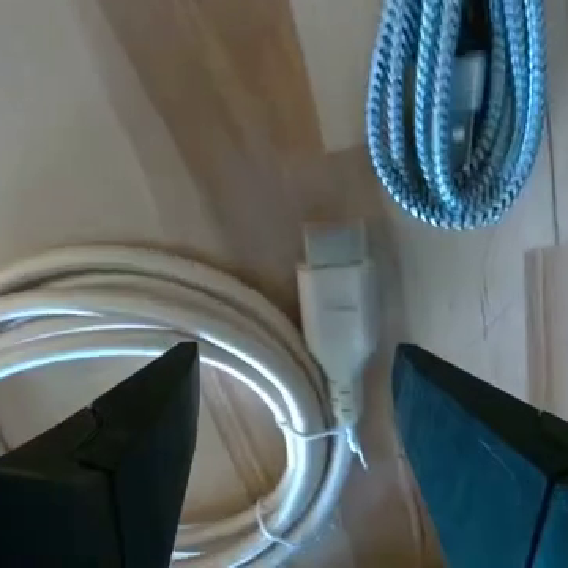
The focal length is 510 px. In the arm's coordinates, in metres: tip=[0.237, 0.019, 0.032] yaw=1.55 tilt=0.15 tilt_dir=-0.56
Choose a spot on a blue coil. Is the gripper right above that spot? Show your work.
Blue coil: pixel (458, 109)
Going straight down, the gripper lands at: (301, 300)
Error right in the picture: about 0.031 m
Error up in the picture: about 0.052 m
Picture right, in the arm's axes = (cos(yaw), sin(yaw)) = (cos(1.55), sin(1.55)) = (0.021, 1.000)
Picture up, in the arm's axes = (-sin(yaw), cos(yaw)) = (-1.000, 0.021)
Move = error right * picture right + error up * picture up = 0.031 * (0.021, 1.000) + 0.052 * (-1.000, 0.021) = (-0.051, 0.032) m
New position = tip + move = (0.237, 0.019) + (-0.051, 0.032) = (0.186, 0.051) m
Length of the move = sqrt((-0.051)^2 + 0.032^2) = 0.060 m
Lined up (within 0.02 m)? 0.060 >= 0.02, so no
